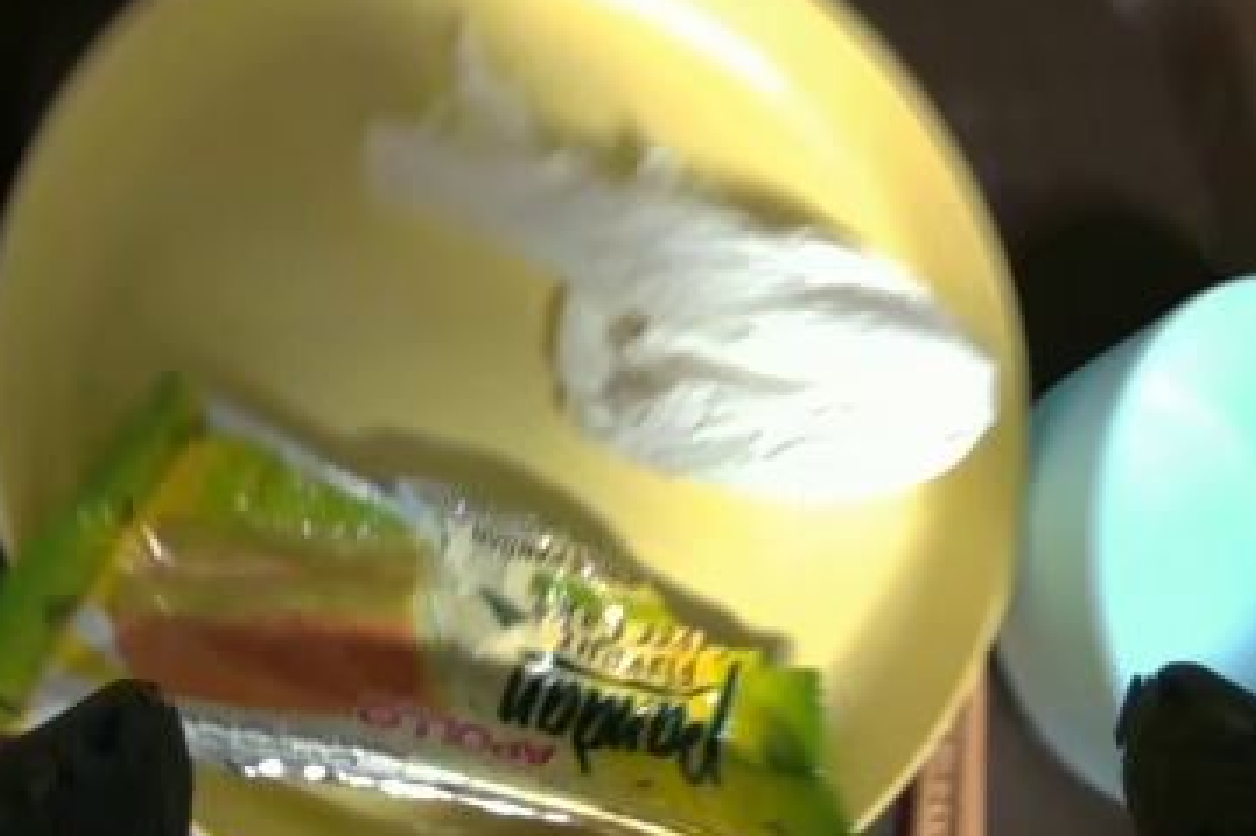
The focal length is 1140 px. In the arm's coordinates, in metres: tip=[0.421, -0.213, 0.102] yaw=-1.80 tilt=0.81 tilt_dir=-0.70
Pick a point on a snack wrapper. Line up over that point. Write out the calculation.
Snack wrapper: pixel (393, 641)
Spot straight below the gripper: (387, 676)
Error right in the picture ≈ 0.002 m
Error up in the picture ≈ 0.005 m
Picture right, in the arm's axes = (cos(yaw), sin(yaw)) = (cos(-1.80), sin(-1.80)) = (-0.227, -0.974)
Picture up, in the arm's axes = (-sin(yaw), cos(yaw)) = (0.974, -0.227)
Move = error right · picture right + error up · picture up = 0.002 · (-0.227, -0.974) + 0.005 · (0.974, -0.227) = (0.004, -0.003) m
New position = tip + move = (0.421, -0.213) + (0.004, -0.003) = (0.425, -0.216) m
Length of the move = √(0.004² + (-0.003)²) = 0.005 m
Lined up before moving (within 0.02 m)? 0.005 < 0.02, so yes
